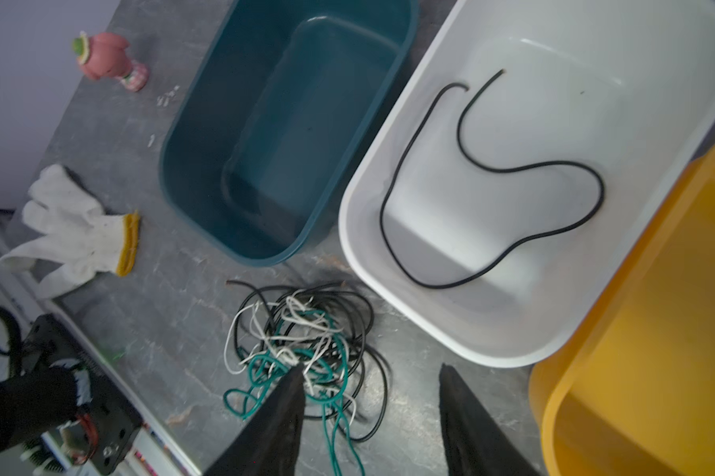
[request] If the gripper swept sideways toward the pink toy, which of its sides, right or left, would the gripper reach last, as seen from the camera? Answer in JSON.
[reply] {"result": "left"}
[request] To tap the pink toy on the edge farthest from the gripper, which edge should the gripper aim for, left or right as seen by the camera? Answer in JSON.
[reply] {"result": "left"}
